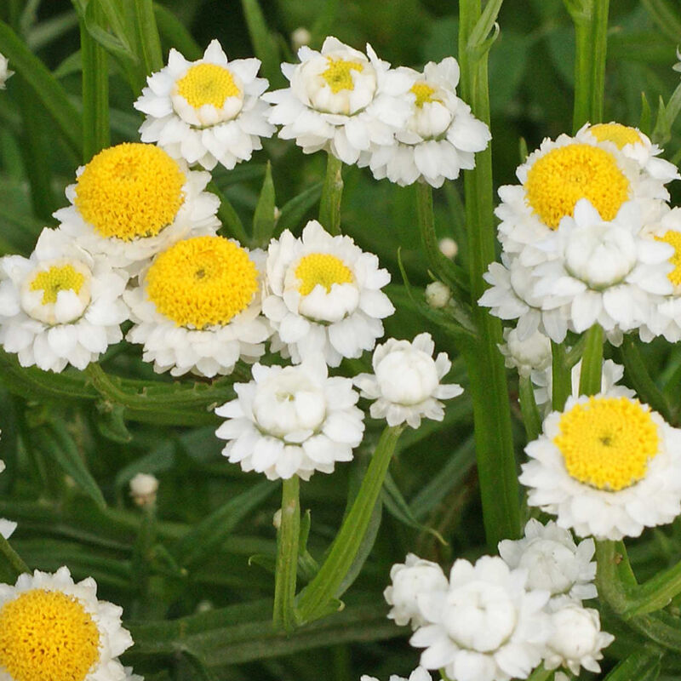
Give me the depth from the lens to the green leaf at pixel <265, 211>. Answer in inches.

about 8.3 in

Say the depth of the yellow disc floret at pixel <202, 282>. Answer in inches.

about 7.5 in

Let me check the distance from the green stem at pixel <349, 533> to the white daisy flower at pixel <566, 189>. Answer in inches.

about 1.7 in

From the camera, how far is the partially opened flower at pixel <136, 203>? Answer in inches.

about 7.6 in

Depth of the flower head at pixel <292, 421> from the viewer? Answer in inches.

about 7.0 in

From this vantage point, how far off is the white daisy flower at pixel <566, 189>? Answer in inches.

about 7.3 in

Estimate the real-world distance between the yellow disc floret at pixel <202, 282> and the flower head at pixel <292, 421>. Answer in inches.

about 0.8 in

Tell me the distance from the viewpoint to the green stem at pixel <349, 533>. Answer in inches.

about 7.4 in

